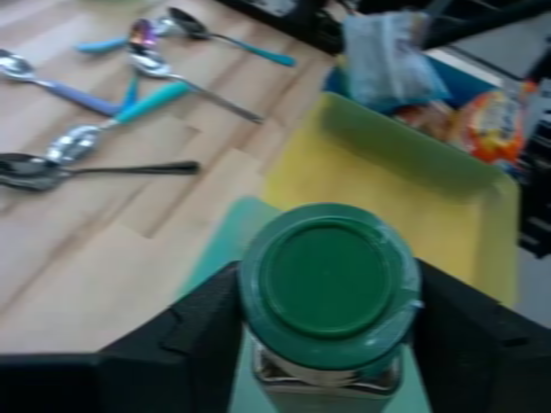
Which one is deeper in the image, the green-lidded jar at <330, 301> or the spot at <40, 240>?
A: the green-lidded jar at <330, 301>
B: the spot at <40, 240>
B: the spot at <40, 240>
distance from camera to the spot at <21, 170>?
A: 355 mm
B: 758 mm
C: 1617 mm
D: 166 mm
A: 355 mm
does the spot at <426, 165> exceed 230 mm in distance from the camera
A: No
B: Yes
B: Yes
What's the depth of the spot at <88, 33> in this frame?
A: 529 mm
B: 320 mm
A: 529 mm
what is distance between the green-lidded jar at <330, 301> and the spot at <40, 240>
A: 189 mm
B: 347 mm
B: 347 mm
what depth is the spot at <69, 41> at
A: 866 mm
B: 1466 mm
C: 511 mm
C: 511 mm
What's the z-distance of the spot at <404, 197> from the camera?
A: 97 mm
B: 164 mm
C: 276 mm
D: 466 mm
D: 466 mm
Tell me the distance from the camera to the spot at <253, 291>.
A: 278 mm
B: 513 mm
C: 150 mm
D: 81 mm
D: 81 mm
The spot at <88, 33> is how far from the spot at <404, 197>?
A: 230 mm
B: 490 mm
B: 490 mm
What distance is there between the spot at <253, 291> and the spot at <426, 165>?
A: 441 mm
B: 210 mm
A: 441 mm
